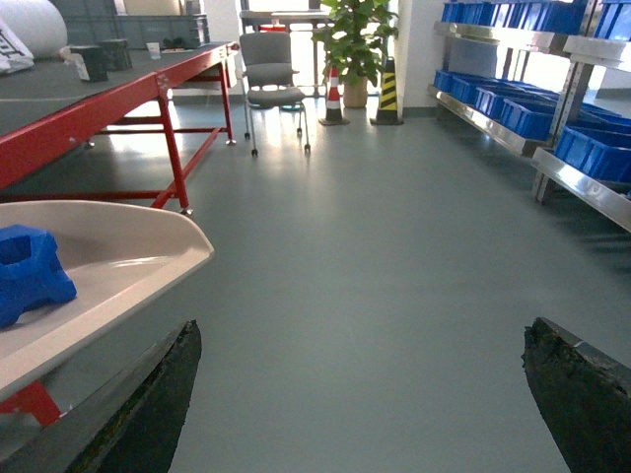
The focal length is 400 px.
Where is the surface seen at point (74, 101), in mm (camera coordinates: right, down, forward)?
(-857, -494, 1346)

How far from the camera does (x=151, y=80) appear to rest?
187.7 cm

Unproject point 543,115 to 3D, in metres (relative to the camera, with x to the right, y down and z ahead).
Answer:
(1.354, -0.790, 2.386)

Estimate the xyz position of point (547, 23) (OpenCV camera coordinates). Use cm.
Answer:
(125.8, -124.0, 217.4)

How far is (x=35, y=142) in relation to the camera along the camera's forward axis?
43.41 inches

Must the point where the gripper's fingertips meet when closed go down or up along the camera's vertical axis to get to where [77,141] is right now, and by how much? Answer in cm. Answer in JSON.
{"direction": "up", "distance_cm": 36.4}

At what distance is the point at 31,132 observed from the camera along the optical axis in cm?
108.5

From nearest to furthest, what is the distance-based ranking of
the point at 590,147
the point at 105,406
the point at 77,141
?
the point at 105,406, the point at 77,141, the point at 590,147

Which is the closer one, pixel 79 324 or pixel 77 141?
pixel 79 324

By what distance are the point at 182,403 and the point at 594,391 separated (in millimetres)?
86

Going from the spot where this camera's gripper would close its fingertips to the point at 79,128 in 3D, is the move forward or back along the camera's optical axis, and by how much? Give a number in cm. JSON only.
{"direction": "forward", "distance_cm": 120.4}

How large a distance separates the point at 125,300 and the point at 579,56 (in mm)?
2412

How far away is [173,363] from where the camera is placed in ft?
0.272

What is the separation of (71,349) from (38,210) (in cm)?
14.9

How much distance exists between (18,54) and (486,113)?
2.957 m

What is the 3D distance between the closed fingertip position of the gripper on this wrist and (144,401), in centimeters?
5.1

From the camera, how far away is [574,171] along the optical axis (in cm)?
200.4

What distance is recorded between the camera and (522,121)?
8.141 ft

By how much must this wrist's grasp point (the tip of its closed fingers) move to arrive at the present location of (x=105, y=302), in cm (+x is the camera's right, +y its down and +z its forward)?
(-13.9, 1.2, 13.2)

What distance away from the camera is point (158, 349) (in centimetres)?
8.7

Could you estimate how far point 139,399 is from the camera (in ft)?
0.239

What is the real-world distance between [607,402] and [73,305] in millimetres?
282

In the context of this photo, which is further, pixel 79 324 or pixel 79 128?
pixel 79 128

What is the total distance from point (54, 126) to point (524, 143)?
2437mm

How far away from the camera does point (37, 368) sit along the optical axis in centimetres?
19.5

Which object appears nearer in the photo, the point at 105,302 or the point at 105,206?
the point at 105,302

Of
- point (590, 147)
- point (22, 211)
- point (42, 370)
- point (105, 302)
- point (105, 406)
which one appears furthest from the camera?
point (590, 147)
